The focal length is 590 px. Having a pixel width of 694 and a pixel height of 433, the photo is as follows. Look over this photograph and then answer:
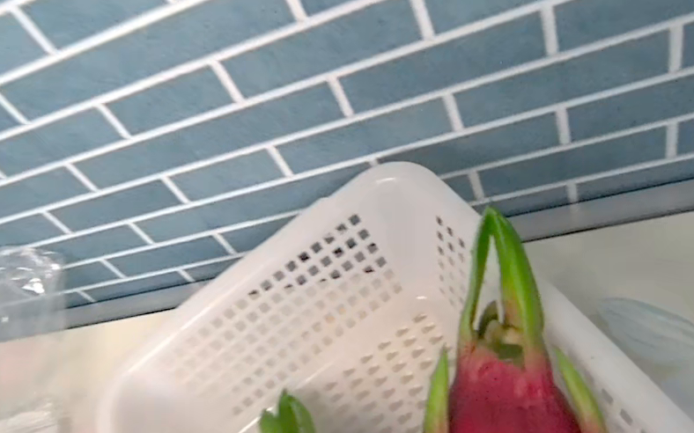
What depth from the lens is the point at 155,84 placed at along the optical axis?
0.38 meters

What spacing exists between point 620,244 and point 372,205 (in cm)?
17.3

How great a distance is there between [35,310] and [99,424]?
22.0 cm

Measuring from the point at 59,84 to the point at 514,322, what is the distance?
0.31 meters

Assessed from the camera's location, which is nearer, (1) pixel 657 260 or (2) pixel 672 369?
(2) pixel 672 369

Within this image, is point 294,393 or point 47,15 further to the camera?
point 294,393

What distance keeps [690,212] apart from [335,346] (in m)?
0.25

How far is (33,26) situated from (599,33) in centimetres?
33.1

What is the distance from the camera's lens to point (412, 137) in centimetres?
42.3

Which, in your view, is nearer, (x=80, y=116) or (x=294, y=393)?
(x=80, y=116)

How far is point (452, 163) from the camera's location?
0.45m

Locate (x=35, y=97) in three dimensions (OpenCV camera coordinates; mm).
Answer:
(-218, -77, 378)

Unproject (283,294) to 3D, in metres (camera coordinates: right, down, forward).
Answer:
(-0.047, 0.048, 0.411)

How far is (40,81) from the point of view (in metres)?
0.37

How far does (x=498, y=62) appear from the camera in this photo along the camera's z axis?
369 mm

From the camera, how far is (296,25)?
1.129ft

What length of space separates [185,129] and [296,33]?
117 millimetres

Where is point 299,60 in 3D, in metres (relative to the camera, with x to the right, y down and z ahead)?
(-0.032, -0.092, 0.366)

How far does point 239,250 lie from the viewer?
0.55m

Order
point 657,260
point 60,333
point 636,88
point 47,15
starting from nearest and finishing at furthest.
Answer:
point 47,15, point 636,88, point 657,260, point 60,333

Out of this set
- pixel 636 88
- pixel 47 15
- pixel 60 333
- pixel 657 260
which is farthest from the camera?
pixel 60 333

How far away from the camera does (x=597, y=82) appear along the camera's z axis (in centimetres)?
38.6

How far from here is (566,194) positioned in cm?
48.1
